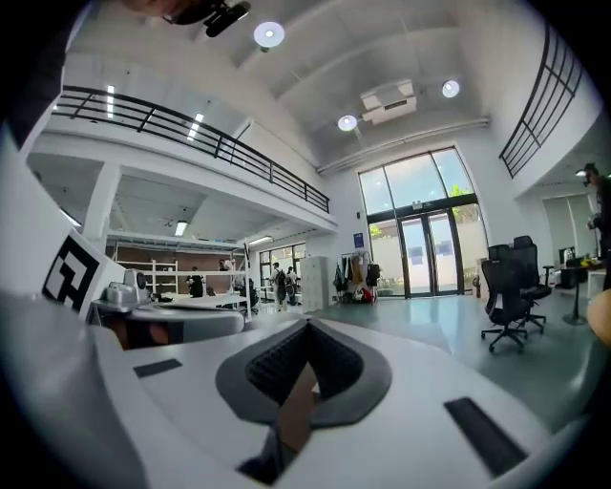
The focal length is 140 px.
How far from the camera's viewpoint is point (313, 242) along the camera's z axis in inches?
211.29

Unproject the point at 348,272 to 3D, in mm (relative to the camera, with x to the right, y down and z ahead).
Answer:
(1193, 784, 4082)

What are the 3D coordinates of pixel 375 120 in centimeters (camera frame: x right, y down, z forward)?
(198.1, -367.0, 320.7)

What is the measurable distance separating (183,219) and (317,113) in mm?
4943

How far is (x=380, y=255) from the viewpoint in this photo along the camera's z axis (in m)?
4.248

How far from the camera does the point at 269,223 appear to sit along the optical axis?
4.002m

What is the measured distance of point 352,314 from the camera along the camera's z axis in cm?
313.1

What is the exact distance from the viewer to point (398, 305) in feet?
10.648

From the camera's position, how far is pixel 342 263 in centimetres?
436.7

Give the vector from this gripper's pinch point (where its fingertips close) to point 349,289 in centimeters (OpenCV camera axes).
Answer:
(126.7, 127.4, 404.5)

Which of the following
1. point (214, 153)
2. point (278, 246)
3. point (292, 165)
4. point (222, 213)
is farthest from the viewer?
point (278, 246)

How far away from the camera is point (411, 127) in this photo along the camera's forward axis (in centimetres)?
317.7

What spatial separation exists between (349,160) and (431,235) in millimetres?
3554

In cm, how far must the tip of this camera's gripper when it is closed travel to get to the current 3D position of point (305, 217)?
353.5

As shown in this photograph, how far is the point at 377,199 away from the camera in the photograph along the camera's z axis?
439.5 cm

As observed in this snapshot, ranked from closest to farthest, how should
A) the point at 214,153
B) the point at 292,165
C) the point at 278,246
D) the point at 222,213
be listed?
the point at 214,153 → the point at 222,213 → the point at 292,165 → the point at 278,246

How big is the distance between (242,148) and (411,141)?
16.528 ft

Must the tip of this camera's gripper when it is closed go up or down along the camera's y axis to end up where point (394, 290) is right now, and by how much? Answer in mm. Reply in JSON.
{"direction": "down", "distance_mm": 1313}

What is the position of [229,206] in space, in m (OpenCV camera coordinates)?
(-1.699, -0.847, 2.842)

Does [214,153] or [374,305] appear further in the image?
[374,305]

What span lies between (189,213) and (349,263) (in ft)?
14.531

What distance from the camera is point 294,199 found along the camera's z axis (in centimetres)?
323.4

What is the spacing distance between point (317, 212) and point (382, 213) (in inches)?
84.47

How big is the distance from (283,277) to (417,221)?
4.434m

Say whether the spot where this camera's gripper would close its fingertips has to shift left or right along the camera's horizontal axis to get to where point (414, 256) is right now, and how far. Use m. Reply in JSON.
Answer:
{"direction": "right", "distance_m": 3.131}

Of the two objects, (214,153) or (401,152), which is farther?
(401,152)

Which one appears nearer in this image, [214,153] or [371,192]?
[214,153]
